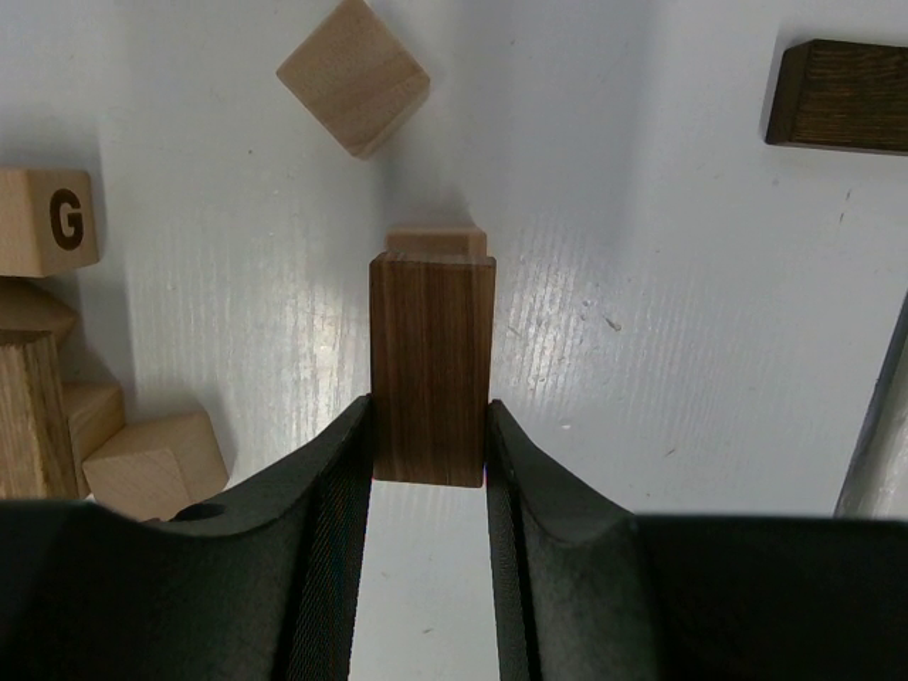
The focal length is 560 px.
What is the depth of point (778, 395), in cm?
21.1
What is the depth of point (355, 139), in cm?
15.2
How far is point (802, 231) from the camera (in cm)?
19.4
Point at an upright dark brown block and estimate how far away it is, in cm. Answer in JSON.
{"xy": [433, 366], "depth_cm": 13.5}
